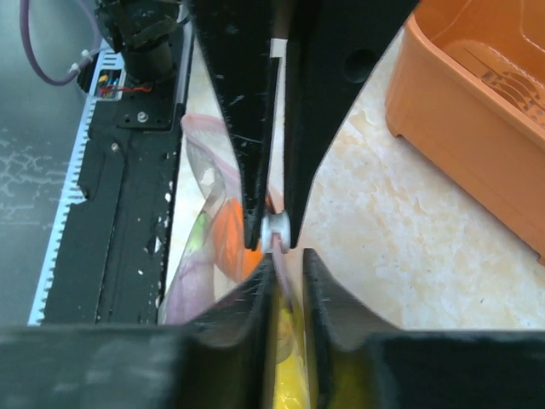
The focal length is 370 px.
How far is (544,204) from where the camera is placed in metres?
0.354

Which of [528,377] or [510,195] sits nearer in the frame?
[528,377]

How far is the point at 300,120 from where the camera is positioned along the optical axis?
98mm

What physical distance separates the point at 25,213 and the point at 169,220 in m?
0.164

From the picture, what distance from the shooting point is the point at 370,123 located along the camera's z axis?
1.685 ft

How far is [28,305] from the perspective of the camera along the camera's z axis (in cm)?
40.2

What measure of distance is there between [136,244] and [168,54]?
25.9 centimetres

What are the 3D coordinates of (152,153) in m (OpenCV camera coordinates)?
(-0.153, -0.065, 0.486)

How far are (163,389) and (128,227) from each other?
439 millimetres

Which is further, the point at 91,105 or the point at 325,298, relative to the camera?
the point at 91,105

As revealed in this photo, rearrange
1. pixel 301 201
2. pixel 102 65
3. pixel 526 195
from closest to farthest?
pixel 301 201 < pixel 526 195 < pixel 102 65

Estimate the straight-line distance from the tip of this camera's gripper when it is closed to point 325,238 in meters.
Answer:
0.298

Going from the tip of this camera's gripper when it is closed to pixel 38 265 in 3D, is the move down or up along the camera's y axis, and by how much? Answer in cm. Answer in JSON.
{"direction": "down", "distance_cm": 4.5}

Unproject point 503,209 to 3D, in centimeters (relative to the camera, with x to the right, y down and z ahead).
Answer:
(27.0, 0.5, 40.8)

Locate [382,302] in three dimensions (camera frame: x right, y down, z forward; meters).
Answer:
(0.125, 0.111, 0.406)

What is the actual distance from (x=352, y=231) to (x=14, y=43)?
558mm

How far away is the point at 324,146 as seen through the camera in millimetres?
105

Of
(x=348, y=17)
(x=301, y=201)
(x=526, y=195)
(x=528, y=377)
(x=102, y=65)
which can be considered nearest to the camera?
(x=528, y=377)

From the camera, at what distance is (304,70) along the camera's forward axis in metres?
0.087

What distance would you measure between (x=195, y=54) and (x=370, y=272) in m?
0.411

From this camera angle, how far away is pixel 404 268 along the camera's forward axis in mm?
423

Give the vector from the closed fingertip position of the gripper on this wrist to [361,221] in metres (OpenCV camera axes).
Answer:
(0.103, -0.001, 0.301)

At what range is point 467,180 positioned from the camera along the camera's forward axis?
1.404 feet

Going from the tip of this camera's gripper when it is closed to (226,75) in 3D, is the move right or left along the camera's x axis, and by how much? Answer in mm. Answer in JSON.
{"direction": "left", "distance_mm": 19}

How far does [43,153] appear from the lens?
0.482 metres

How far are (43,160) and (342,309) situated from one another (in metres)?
0.498

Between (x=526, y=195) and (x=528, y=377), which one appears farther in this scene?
(x=526, y=195)
